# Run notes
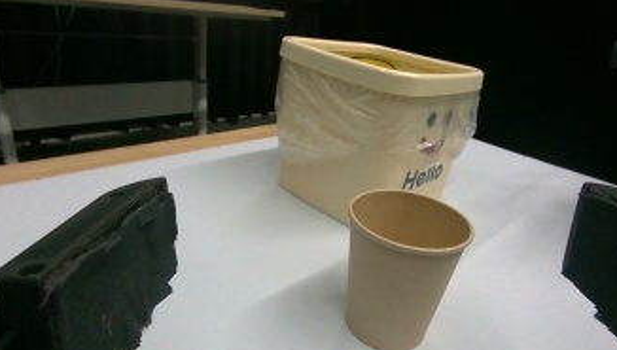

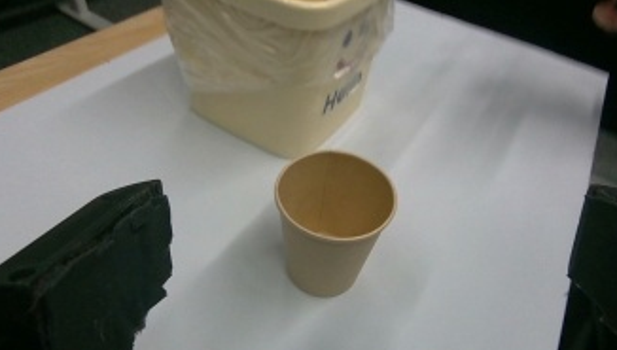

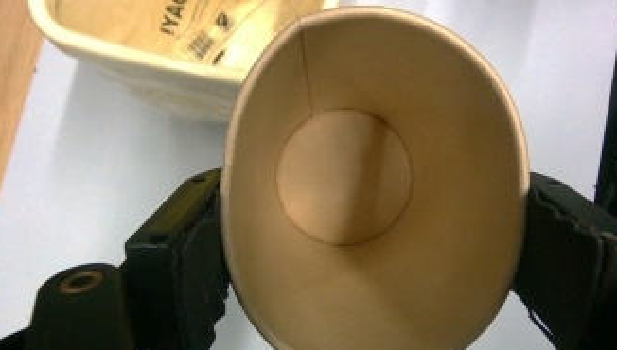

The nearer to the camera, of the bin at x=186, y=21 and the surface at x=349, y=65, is the surface at x=349, y=65.
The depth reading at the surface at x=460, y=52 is 8.0 centimeters.
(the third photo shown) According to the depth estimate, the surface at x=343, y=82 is 11.7 centimeters from the camera.
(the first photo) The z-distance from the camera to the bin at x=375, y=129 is 33.4 centimeters.
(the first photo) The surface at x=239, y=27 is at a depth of 249.2 centimeters.
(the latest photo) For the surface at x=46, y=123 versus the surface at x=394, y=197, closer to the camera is the surface at x=394, y=197.
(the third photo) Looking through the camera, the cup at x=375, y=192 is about 16.0 centimeters away.
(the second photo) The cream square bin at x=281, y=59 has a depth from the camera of 30.4 centimeters.
